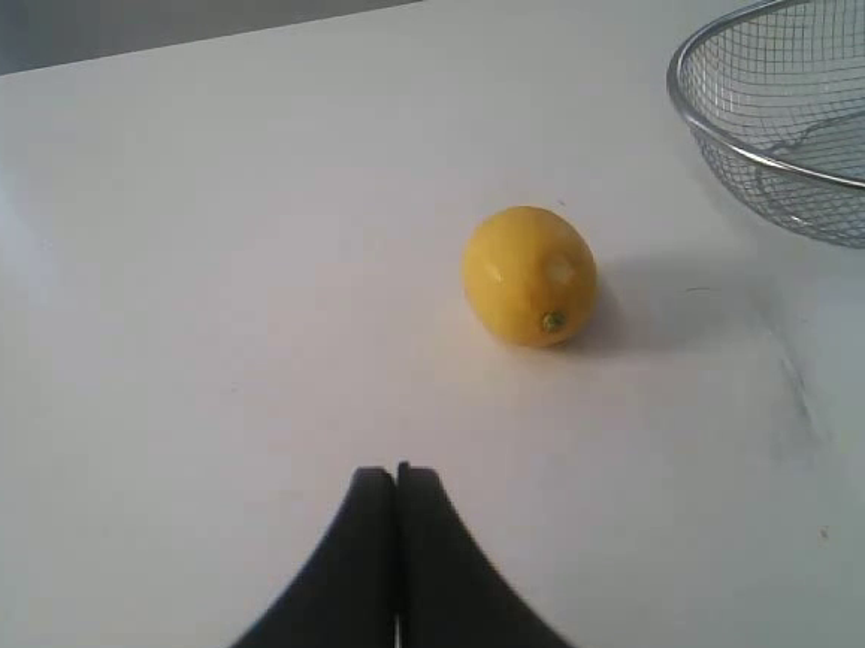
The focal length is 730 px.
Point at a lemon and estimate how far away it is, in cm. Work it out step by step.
Pixel: (532, 275)
Edges: (530, 206), (530, 348)
Span in pixels = 348 - 206 = 142 px
Real span: about 5.9 cm
Distance from the camera = focal length * real span / span in pixels = 730 * 5.9 / 142 = 30.3 cm
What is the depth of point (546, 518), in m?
0.25
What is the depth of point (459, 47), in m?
0.57
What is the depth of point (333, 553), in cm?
8.9
